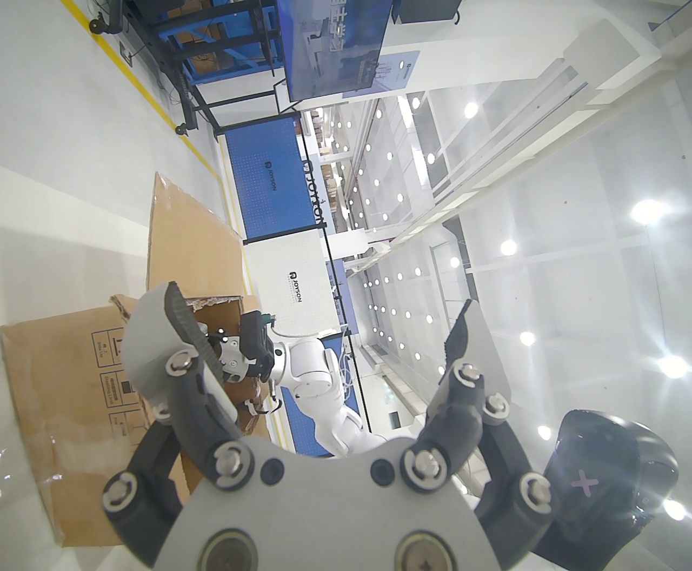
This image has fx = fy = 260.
Q: Camera-to-point at (579, 34) range?
A: around 2.30 meters
Q: Camera-to-point at (377, 385) range?
A: around 6.19 meters
Q: Camera-to-point at (233, 346) range?
A: around 0.44 meters
Q: Camera-to-point at (536, 363) range?
A: around 3.92 meters
Q: Camera-to-point at (552, 172) range?
A: around 3.45 meters
Q: Camera-to-point at (363, 113) range?
A: around 5.32 meters
Q: Give the depth of the point at (228, 207) relative to the camera.
A: around 3.22 meters
